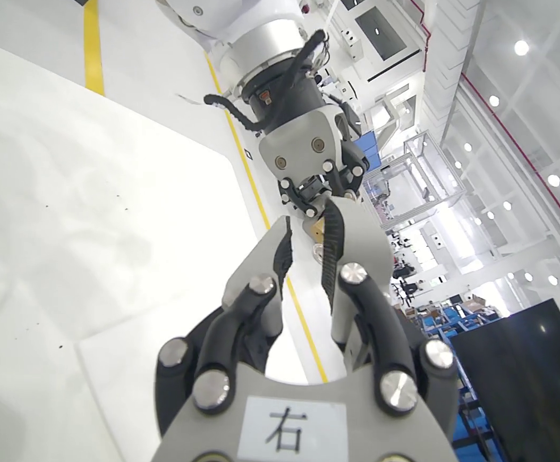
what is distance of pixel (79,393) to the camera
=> 271 millimetres
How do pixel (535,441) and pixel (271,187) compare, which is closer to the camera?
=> pixel (535,441)
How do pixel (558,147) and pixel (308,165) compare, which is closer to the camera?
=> pixel (308,165)
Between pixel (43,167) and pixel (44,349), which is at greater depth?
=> pixel (43,167)
